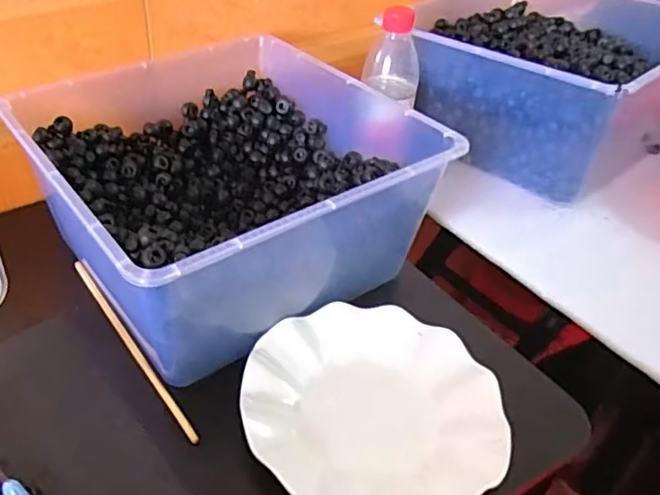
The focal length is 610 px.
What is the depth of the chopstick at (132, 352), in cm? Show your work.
Edge pixels: (75, 262), (198, 444)
Real size: about 18.3 cm
Size in pixels = sqrt((198 - 75)^2 + (444 - 262)^2) = 220 px
Distance = focal length * real size / size in pixels = 610 * 18.3 / 220 = 50.7 cm
